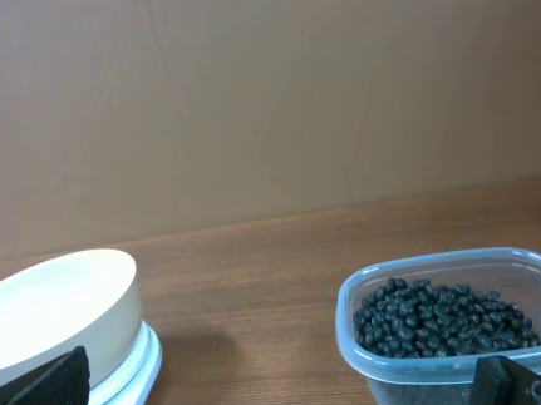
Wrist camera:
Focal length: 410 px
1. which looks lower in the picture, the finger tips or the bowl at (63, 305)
The finger tips.
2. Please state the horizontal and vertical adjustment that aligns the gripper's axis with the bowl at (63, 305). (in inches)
Left 8.9 in, then down 6.7 in.
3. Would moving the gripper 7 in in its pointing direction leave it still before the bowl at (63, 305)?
Yes.
